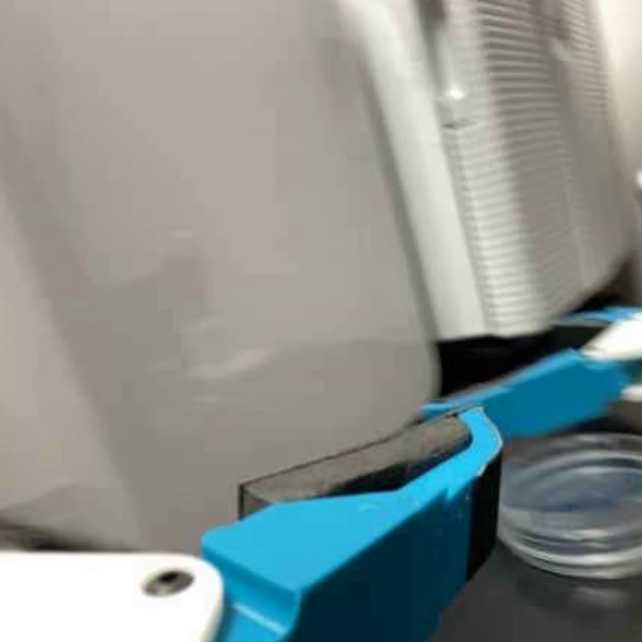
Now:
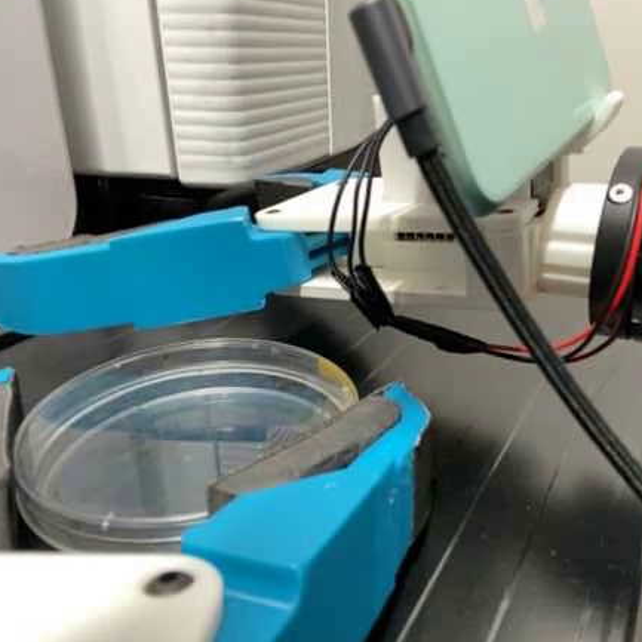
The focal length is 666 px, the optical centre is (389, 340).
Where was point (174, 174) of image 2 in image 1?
[488, 331]
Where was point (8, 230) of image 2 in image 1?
[403, 389]
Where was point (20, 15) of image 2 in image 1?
[396, 255]
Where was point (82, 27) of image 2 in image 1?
[423, 250]
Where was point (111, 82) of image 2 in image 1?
[444, 280]
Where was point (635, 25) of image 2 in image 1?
out of view
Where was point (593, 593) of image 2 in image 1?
out of view
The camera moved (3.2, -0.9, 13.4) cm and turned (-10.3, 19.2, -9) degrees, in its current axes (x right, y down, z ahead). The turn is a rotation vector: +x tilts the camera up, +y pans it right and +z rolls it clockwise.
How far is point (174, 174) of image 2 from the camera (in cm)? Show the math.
Same point in image 1: (488, 331)
Lens distortion: small
Corrected for the turn = (488, 331) rotated by (10.3, -19.2, 9) degrees = (273, 207)
Shift in x = 273 − 174 = 99 px
Pixels from centre = 273 − 389 = -116 px
Depth = (focal length × move right − pixels from centre × move ahead) ÷ shift = (666 × 3.2 − (-116) × 13.4) ÷ 99 = (2131.2 − (-1554.4)) ÷ 99 = 3685.6 ÷ 99 = 37.2 cm
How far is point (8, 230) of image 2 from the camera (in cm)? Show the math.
Same point in image 1: (403, 389)
Lens distortion: small
Corrected for the turn = (403, 389) rotated by (10.3, -19.2, 9) degrees = (174, 251)
Shift in x = 174 − 8 = 166 px
Pixels from centre = 174 − 389 = -215 px
Depth = (focal length × move right − pixels from centre × move ahead) ÷ shift = (666 × 3.2 − (-215) × 13.4) ÷ 166 = (2131.2 − (-2881)) ÷ 166 = 5012.2 ÷ 166 = 30.2 cm
